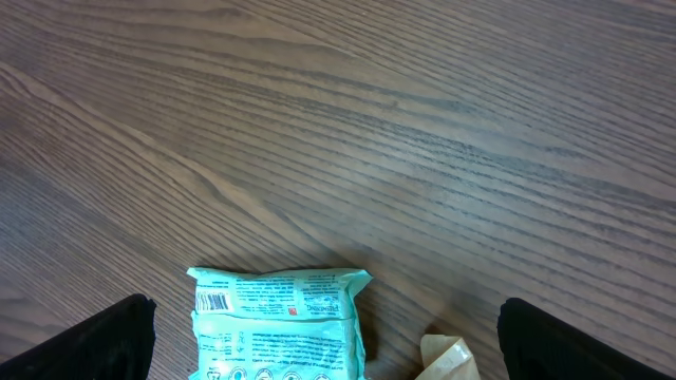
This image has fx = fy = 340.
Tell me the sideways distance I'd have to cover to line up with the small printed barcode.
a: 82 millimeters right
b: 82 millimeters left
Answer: b
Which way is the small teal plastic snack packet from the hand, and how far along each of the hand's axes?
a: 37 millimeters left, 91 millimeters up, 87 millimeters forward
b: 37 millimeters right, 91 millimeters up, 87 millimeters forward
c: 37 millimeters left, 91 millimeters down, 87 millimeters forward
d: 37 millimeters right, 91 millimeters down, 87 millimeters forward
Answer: c
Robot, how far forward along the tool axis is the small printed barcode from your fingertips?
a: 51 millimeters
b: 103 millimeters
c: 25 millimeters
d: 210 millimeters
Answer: b
